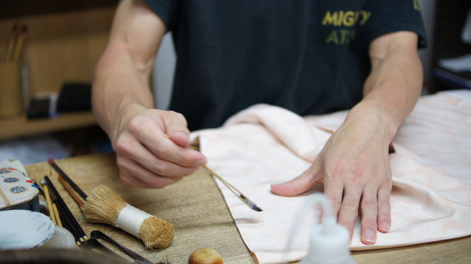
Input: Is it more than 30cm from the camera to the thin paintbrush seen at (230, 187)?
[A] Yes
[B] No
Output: [A] Yes
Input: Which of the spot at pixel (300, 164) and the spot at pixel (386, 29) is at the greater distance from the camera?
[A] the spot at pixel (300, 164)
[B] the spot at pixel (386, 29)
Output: [B] the spot at pixel (386, 29)
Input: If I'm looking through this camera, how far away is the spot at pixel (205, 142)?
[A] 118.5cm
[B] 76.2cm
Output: [B] 76.2cm
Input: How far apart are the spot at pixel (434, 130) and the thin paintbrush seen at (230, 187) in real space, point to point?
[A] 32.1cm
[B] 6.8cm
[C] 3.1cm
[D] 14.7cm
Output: [A] 32.1cm
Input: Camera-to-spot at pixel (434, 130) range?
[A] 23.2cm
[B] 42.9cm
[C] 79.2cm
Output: [C] 79.2cm
